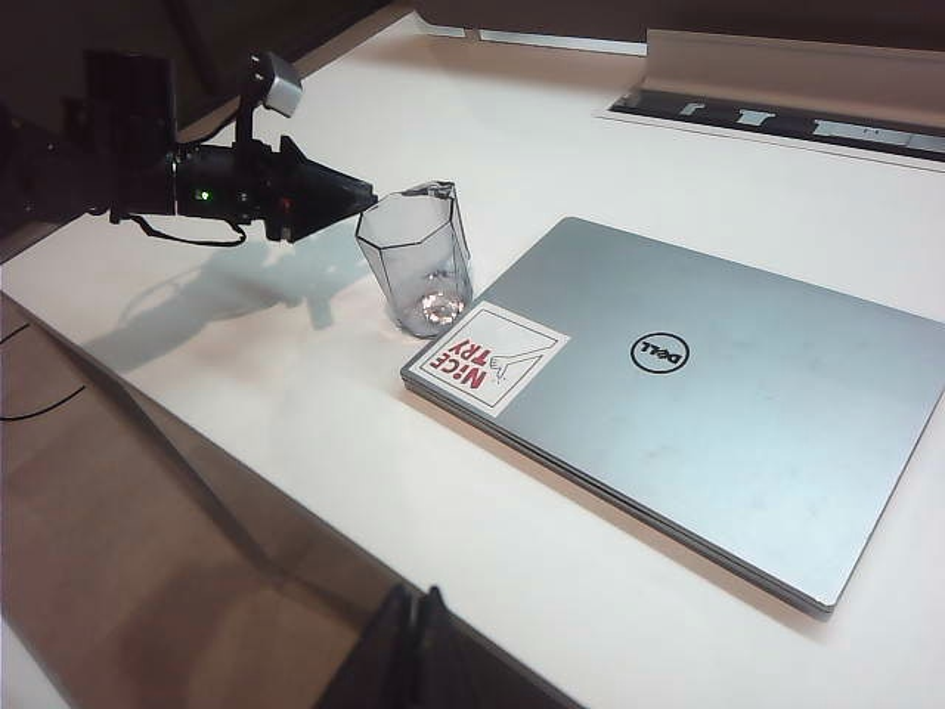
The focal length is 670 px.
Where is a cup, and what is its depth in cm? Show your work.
Position in the image: (420, 268)
Edges: (372, 272), (469, 252)
Size in the image = sqrt((469 - 372)^2 + (272 - 252)^2) = 99 px
True size: about 8.1 cm
Depth = focal length * true size / size in the image = 670 * 8.1 / 99 = 54.8 cm
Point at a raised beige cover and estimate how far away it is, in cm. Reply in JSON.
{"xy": [783, 99], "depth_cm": 72.8}
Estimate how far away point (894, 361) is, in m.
0.434
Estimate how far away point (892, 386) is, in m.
0.422
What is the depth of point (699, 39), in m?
0.759
